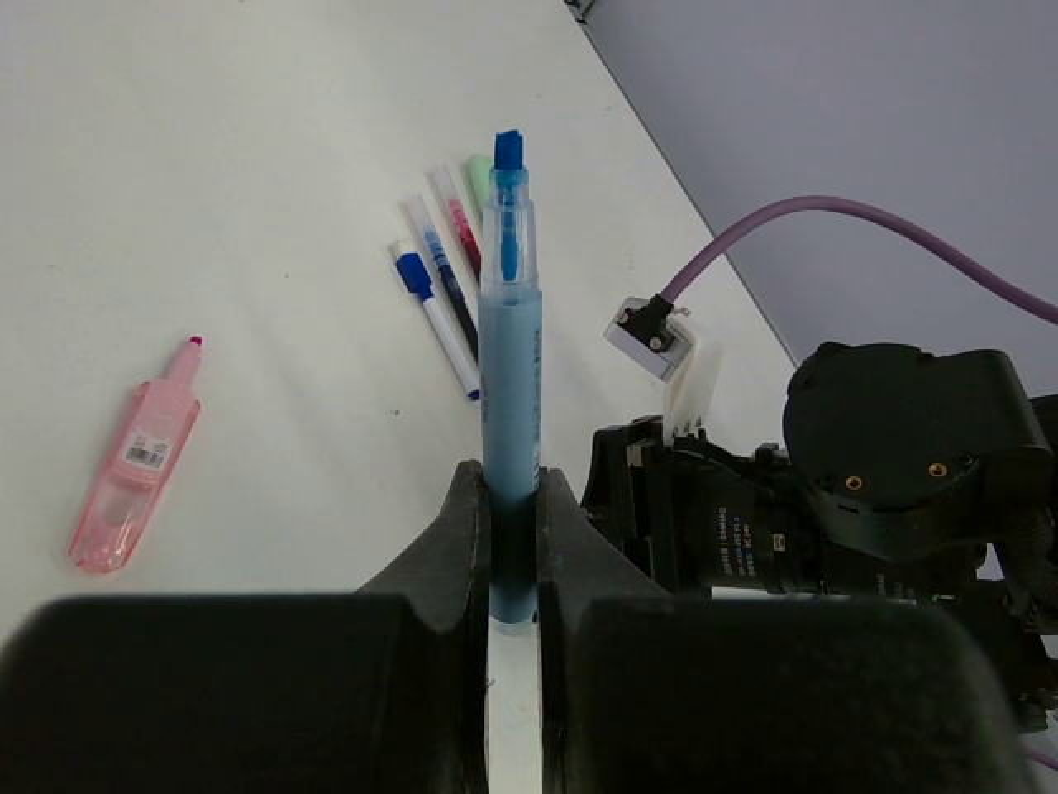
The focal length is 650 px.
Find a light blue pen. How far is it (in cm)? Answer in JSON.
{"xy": [508, 301], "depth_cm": 10.4}
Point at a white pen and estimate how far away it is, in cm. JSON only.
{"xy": [405, 255], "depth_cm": 41.1}
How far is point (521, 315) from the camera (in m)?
0.105
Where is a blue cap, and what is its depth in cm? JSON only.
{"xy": [508, 141], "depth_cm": 9.7}
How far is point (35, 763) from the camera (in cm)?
2.9
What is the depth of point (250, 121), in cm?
39.5
